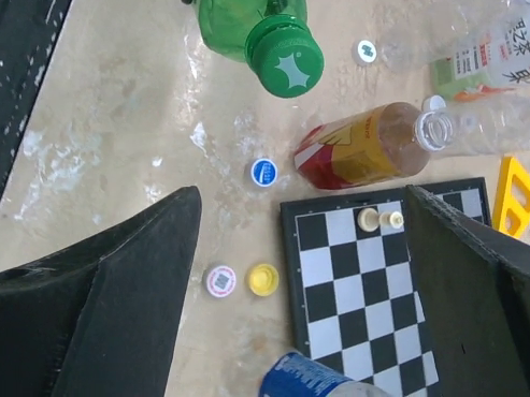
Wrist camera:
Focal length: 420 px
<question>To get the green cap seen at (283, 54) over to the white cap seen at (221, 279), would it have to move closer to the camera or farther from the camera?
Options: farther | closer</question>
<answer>farther</answer>
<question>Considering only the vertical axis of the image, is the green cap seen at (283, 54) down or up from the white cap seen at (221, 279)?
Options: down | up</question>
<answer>up</answer>
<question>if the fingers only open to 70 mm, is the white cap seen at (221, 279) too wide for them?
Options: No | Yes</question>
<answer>No</answer>
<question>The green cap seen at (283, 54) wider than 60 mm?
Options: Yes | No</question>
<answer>No</answer>
